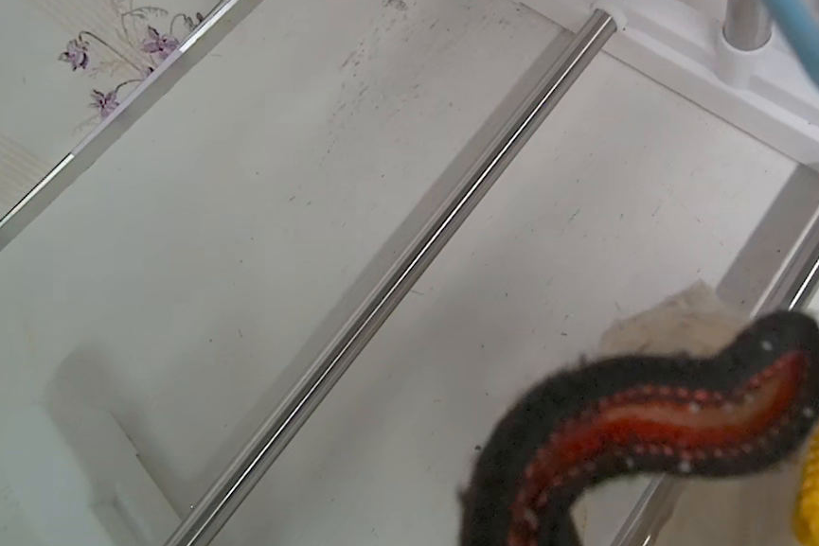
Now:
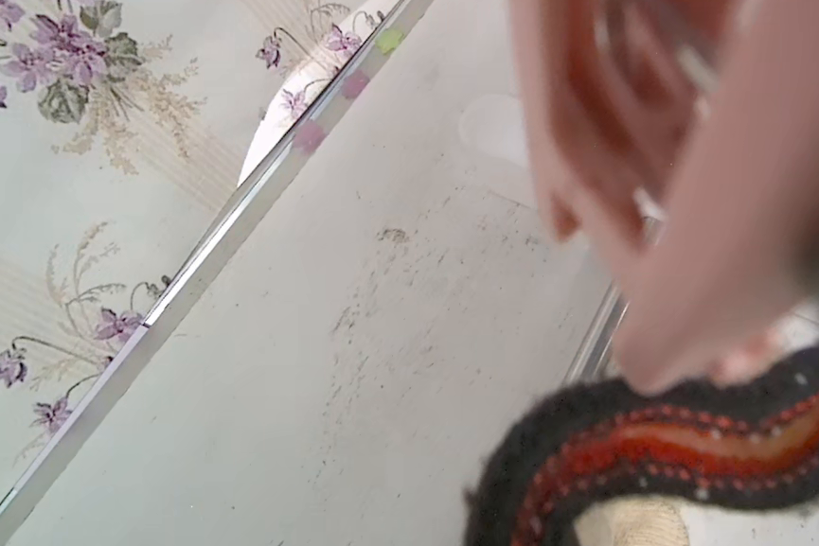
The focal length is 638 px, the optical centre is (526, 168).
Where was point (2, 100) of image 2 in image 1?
out of view
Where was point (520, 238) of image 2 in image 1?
[495, 19]
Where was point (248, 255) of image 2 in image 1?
[273, 4]
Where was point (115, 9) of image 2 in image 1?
out of view
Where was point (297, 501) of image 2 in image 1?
[306, 175]
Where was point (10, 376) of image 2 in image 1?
[75, 62]
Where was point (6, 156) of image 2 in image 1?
out of view
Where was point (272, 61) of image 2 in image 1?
out of view
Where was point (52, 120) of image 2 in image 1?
out of view
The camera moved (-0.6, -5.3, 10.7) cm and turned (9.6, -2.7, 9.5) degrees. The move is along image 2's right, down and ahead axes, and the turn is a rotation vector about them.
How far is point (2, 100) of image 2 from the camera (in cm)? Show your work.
Same point in image 1: out of view, so can't triangulate
Estimated depth ≈ 33.4 cm
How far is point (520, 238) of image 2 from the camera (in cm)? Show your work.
Same point in image 1: (495, 19)
Lens distortion: small, but non-square pixels can throw off triangulation
Estimated depth ≈ 33.3 cm
